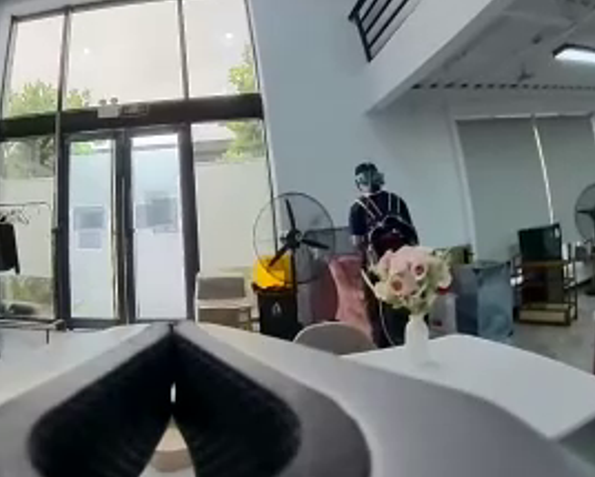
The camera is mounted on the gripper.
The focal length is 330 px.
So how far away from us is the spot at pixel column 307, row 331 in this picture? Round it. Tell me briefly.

The z-distance from the camera to the spot at pixel column 307, row 331 is 126cm.

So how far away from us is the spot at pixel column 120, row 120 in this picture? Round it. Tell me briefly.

The z-distance from the camera to the spot at pixel column 120, row 120 is 339cm.

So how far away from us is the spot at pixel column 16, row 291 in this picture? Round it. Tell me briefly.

The z-distance from the camera to the spot at pixel column 16, row 291 is 316cm.

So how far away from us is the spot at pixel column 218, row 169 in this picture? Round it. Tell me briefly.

The z-distance from the camera to the spot at pixel column 218, row 169 is 377cm.

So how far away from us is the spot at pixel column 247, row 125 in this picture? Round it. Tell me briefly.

The z-distance from the camera to the spot at pixel column 247, row 125 is 386cm.

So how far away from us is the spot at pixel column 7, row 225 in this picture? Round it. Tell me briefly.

The z-distance from the camera to the spot at pixel column 7, row 225 is 286cm.

